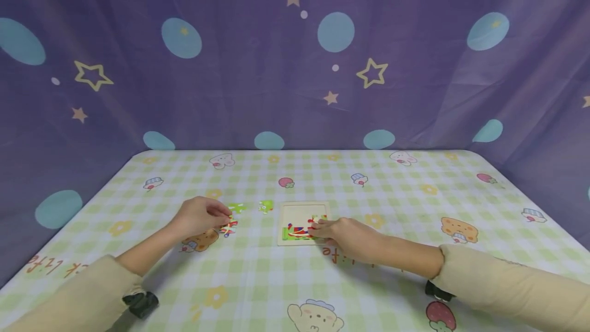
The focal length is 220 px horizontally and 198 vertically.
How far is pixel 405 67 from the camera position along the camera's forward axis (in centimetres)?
48.1

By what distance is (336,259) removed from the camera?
38.7 centimetres

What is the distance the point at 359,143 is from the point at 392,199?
0.688 feet

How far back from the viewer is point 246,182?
0.539 meters

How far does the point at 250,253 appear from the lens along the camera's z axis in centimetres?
39.0

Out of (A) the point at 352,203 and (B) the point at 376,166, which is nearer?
(A) the point at 352,203

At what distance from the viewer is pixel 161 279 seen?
35.3 cm

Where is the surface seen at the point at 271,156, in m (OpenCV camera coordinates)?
(-0.085, -0.030, 0.621)

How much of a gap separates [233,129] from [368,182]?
386 mm

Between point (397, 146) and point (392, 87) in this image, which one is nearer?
point (392, 87)

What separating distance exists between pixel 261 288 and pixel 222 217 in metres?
0.162

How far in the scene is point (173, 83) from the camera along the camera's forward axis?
1.616ft

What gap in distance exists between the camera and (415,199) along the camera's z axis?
19.66 inches

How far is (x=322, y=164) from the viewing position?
1.965ft

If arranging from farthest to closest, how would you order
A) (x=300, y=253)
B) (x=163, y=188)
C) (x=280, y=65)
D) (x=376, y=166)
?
(x=376, y=166) > (x=163, y=188) > (x=280, y=65) > (x=300, y=253)

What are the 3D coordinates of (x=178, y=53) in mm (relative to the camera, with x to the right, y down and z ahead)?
(-242, -249, 435)

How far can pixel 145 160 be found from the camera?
0.601 m

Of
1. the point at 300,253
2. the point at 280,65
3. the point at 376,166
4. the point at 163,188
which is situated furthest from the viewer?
the point at 376,166

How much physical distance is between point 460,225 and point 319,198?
29.2 centimetres

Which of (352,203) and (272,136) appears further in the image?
(272,136)

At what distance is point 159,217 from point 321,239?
1.098 ft

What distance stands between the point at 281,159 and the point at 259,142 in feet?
0.272

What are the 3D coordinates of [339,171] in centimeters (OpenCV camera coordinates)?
(10.1, 1.6, 57.3)
